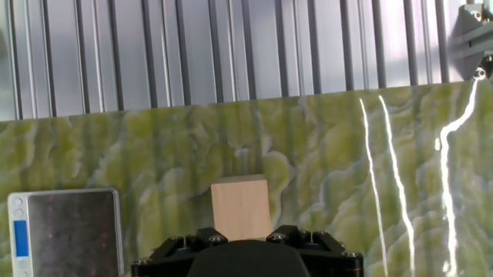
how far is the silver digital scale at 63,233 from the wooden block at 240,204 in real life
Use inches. 8.3 inches
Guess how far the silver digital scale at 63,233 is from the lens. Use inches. 15.8 inches
